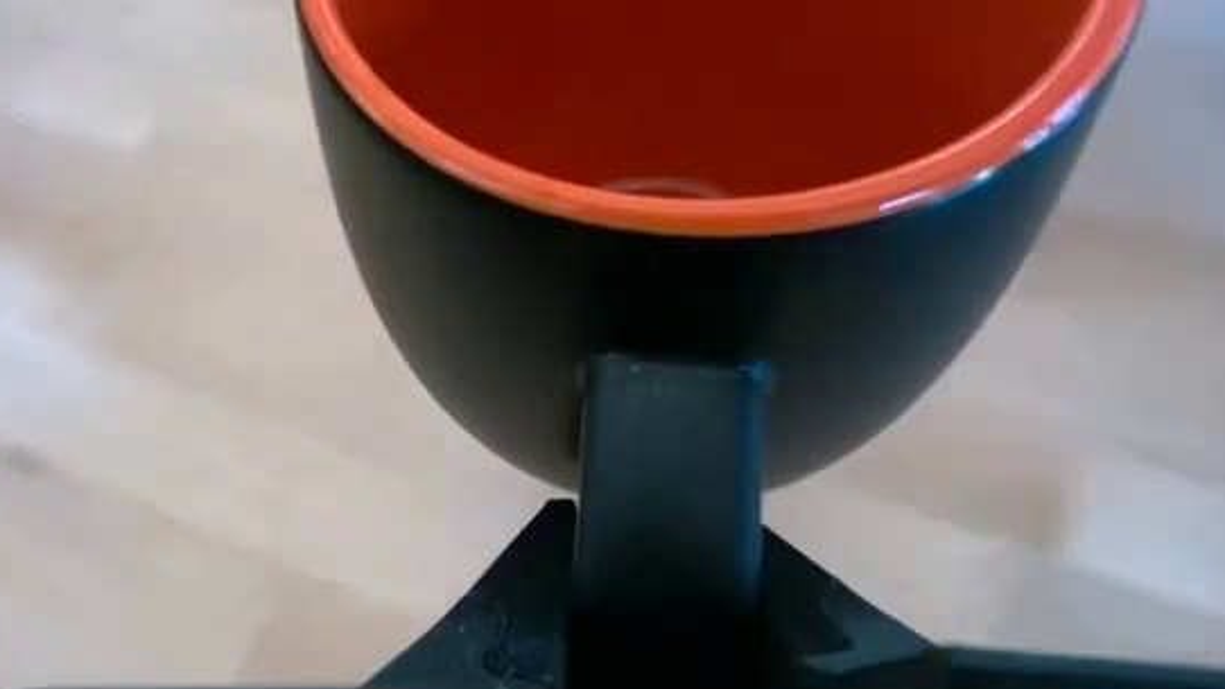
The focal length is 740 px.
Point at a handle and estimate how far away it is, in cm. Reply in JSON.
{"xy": [667, 550], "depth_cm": 7.2}
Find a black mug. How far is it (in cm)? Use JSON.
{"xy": [771, 233], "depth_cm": 6.6}
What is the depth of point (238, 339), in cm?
29.9
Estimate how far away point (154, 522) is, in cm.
27.5
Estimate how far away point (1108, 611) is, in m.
0.233
